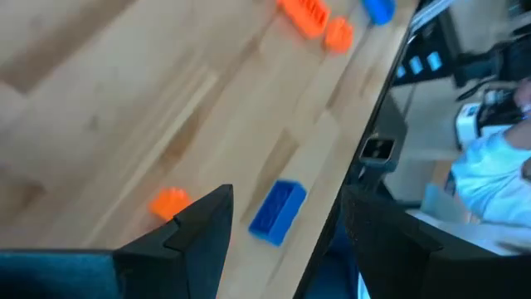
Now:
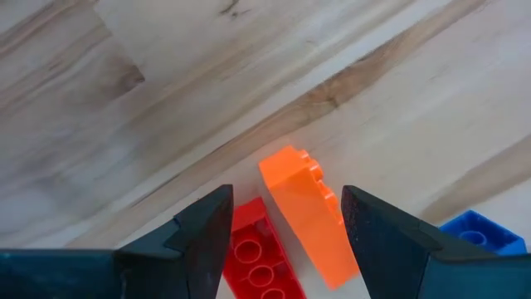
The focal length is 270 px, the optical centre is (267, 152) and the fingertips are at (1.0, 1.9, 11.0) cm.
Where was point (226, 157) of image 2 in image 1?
[126, 211]
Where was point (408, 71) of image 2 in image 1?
[210, 124]
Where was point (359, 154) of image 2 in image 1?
[204, 176]
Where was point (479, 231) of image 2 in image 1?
[282, 189]
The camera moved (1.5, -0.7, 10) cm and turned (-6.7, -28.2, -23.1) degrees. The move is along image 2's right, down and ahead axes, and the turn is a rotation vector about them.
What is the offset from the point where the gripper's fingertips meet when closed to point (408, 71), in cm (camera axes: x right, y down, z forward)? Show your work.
Same point in image 1: (210, 124)
Lens distortion: small
Without the rotation = (210, 124) rotated by (6.7, 28.2, 23.1) degrees = (366, 97)
Parallax in x = 366 - 408 = -42 px
Pixels from centre = 366 - 267 = 99 px
Depth = (focal length × move right - pixels from centre × move ahead) / parallax = (270 × 1.5 - 99 × 10) / (-42) = (405 - 990) / (-42) = -585 / (-42) = 13.9 cm
Right of the camera = (x - centre x) × depth / focal length = (408 - 267) × 13.9 / 270 = 7.3 cm
Down from the camera = (y - centre y) × depth / focal length = (71 - 152) × 13.9 / 270 = -4.2 cm
Offset = (right, down, depth) - fingertips = (7.3, -4.2, 13.9) - (1.0, 1.9, 11.0) = (6.3, -6.1, 2.9) cm
Between the fingers? no
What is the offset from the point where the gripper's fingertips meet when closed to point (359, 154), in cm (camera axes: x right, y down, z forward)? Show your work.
Same point in image 1: (204, 176)
Lens distortion: small, but the parallax is too slight for a reliable depth
Depth ≈ 14.7 cm
Right of the camera = (x - centre x) × depth / focal length = (359 - 267) × 14.7 / 270 = 5.0 cm
Down from the camera = (y - centre y) × depth / focal length = (154 - 152) × 14.7 / 270 = 0.1 cm
Offset = (right, down, depth) - fingertips = (5.0, 0.1, 14.7) - (1.0, 1.9, 11.0) = (4.0, -1.8, 3.7) cm
Between the fingers? no
